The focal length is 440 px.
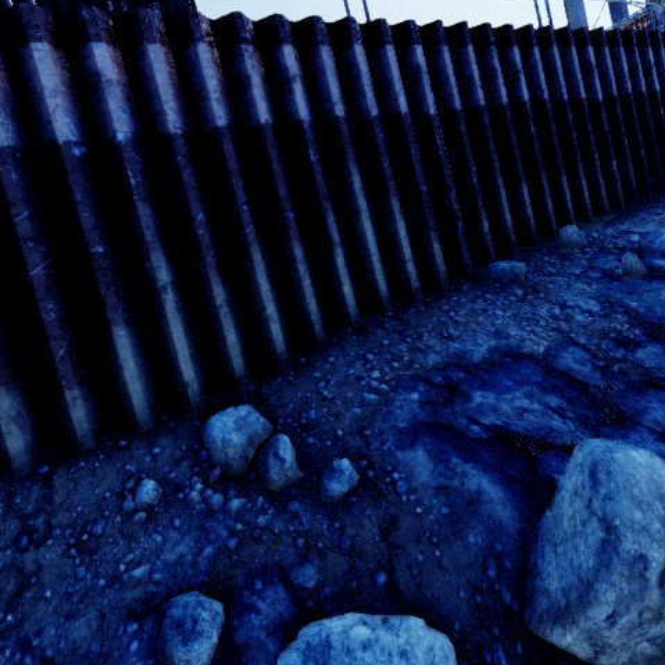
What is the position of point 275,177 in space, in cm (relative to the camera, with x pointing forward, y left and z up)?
(480, 64, 175)

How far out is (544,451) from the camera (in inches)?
149

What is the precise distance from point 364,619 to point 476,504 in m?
1.15

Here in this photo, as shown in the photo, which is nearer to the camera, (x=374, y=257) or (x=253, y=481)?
(x=253, y=481)

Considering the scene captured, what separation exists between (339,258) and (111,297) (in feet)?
8.15

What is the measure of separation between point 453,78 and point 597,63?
3.83m

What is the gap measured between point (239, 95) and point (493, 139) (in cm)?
383

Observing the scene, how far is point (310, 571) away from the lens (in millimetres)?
3288

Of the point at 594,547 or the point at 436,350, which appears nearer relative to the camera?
the point at 594,547

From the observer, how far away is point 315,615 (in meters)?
3.10

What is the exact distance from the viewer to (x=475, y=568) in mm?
3138

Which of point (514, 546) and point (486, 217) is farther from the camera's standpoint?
point (486, 217)

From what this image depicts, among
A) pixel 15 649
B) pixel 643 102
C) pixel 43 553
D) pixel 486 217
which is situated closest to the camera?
pixel 15 649

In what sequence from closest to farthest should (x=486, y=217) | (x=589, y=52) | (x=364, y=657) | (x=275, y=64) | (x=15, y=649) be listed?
(x=364, y=657)
(x=15, y=649)
(x=275, y=64)
(x=486, y=217)
(x=589, y=52)

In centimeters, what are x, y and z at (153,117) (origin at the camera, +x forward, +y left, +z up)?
(426, 181, 218)

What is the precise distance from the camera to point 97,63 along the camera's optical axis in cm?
392

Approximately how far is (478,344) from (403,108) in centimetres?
321

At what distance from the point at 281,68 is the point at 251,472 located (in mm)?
4333

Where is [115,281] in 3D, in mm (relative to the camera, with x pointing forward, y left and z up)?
(4117, 2049, 498)

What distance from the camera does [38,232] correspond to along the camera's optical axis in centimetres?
380

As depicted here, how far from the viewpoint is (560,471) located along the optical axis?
11.9 ft

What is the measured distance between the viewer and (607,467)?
261cm

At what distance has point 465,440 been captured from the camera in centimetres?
385
